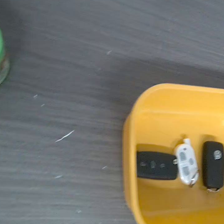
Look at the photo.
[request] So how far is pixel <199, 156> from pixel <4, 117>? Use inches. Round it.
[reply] 10
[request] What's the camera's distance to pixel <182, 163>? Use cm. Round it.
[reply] 27
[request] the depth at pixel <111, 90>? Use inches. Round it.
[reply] 11
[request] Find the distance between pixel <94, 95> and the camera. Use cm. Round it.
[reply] 28
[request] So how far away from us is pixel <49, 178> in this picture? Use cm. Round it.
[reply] 24
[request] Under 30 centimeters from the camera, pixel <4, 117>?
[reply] yes
